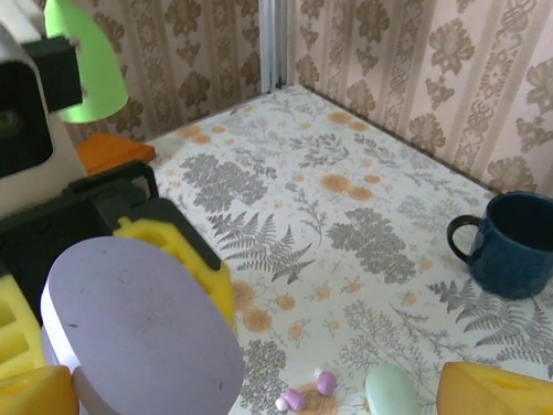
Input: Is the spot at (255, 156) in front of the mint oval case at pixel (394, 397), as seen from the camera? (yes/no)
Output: No.
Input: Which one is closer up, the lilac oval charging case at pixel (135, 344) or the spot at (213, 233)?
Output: The lilac oval charging case at pixel (135, 344).
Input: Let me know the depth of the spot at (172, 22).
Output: 72.9 centimeters.
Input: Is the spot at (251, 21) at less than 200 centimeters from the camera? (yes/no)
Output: Yes.
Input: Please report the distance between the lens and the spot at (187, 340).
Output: 10.3 centimeters.
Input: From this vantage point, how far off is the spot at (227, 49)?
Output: 82.3 centimeters.
